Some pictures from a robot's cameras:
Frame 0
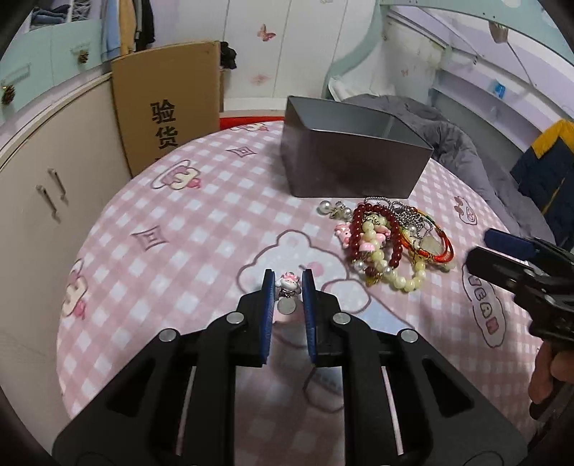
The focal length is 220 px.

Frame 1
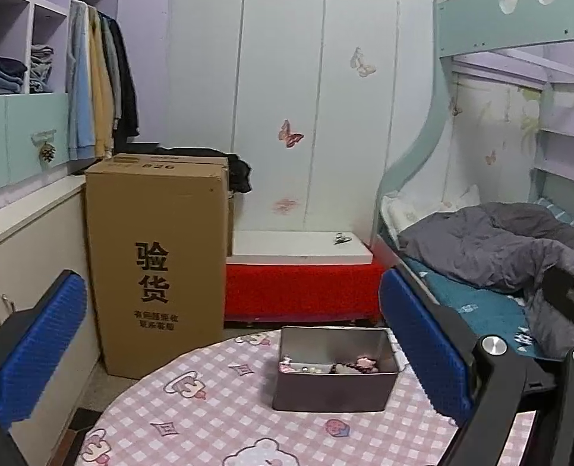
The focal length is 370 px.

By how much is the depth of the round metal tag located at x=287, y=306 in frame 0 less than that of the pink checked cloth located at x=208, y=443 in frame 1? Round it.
23 cm
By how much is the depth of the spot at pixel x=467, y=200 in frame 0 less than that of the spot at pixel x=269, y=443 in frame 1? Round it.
10 cm
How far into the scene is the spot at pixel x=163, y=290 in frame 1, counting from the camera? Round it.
about 114 cm
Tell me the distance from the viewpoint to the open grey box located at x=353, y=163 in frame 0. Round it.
about 18 cm
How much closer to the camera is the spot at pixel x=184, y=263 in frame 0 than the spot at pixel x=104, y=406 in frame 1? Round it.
96 cm
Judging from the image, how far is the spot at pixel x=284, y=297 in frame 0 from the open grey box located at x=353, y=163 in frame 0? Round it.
about 13 cm
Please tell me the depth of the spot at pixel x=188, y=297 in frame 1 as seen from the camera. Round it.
about 117 cm
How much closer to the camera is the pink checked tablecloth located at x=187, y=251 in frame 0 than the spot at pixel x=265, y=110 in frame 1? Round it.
151 cm
